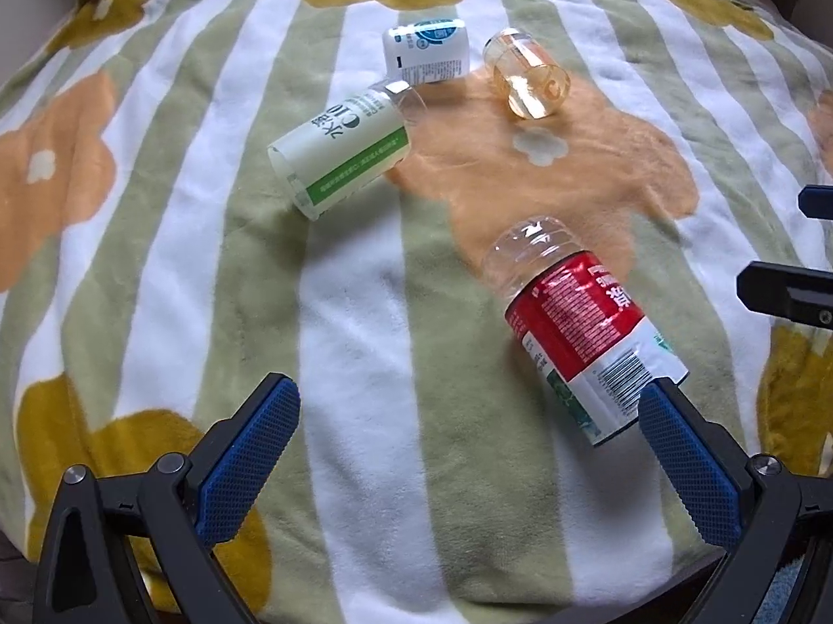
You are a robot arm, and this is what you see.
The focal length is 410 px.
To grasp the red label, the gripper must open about 5.3 cm.
